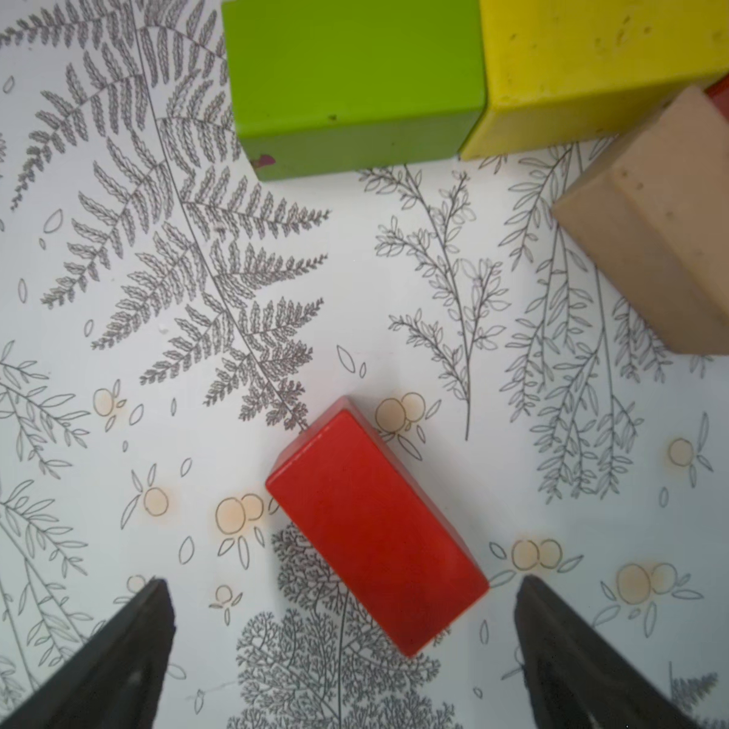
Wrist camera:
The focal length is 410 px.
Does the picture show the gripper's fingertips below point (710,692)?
No.
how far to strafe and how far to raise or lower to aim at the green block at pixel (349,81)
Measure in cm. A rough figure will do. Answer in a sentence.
The horizontal and vertical correction to target the green block at pixel (349,81) is 0 cm right and 10 cm up.
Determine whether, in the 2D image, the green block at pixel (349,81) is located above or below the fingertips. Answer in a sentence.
The green block at pixel (349,81) appears above the fingertips in the 2D image.
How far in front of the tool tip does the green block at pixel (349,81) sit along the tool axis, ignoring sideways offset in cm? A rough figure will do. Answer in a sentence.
The forward distance from the fingertips along the tool axis to the green block at pixel (349,81) is 5 cm.
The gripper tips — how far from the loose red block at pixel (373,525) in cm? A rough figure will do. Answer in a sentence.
The straight-line distance between the gripper tips and the loose red block at pixel (373,525) is 2 cm.
